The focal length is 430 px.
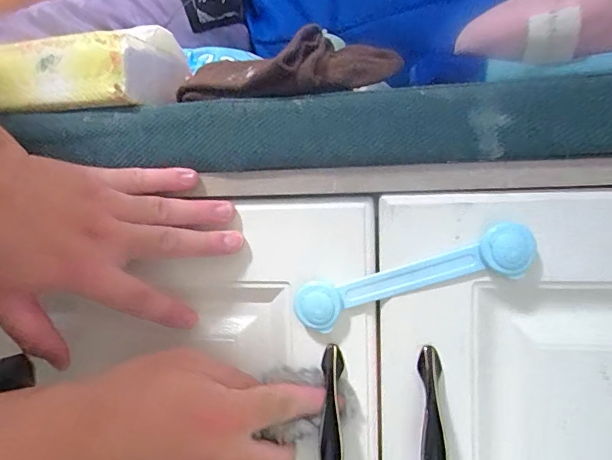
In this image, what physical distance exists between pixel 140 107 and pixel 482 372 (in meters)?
0.30

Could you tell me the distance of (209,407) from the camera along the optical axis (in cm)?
25.9

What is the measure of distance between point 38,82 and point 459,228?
0.32 m

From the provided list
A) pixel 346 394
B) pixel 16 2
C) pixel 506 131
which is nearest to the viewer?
pixel 506 131

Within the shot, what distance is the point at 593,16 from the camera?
0.891 ft

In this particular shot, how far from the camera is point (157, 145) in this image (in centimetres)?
31.1

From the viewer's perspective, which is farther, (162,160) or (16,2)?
(16,2)

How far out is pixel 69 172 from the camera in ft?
0.95

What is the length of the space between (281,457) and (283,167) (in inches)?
7.53

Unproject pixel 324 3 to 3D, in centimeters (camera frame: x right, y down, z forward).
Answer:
(2.1, -24.9, 47.7)

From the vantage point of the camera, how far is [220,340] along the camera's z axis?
0.32 m

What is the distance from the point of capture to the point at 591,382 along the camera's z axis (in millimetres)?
279

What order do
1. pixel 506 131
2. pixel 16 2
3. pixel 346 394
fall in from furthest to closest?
pixel 16 2
pixel 346 394
pixel 506 131

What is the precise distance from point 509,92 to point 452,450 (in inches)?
9.45

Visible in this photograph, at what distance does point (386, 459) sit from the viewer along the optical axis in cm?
30.7

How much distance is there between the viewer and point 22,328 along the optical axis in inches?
11.00

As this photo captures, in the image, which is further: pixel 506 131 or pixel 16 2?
pixel 16 2

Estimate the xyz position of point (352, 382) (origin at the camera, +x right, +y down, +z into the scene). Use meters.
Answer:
(0.033, 0.107, 0.305)

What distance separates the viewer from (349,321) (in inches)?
11.99

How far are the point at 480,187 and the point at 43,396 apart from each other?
28.9 centimetres

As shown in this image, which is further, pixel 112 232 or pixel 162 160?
pixel 162 160

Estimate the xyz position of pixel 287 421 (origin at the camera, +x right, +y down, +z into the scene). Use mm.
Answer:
(-12, 126, 286)

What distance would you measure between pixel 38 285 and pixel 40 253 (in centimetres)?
2.2
